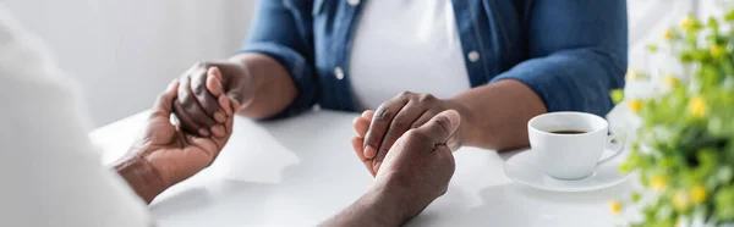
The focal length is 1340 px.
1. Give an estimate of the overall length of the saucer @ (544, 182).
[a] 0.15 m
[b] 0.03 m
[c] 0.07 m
a
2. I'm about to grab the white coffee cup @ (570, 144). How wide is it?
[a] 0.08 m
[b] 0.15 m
a
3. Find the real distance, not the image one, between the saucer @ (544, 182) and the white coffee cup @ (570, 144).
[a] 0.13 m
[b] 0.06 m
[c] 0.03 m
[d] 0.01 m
b
